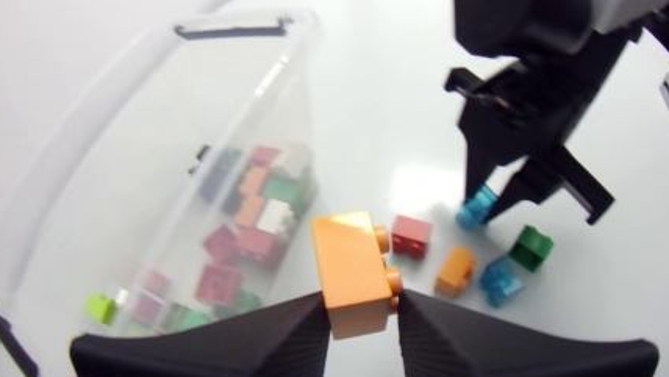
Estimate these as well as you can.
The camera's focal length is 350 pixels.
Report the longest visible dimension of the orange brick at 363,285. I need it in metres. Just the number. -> 0.037
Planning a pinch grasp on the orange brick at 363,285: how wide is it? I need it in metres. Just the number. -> 0.018
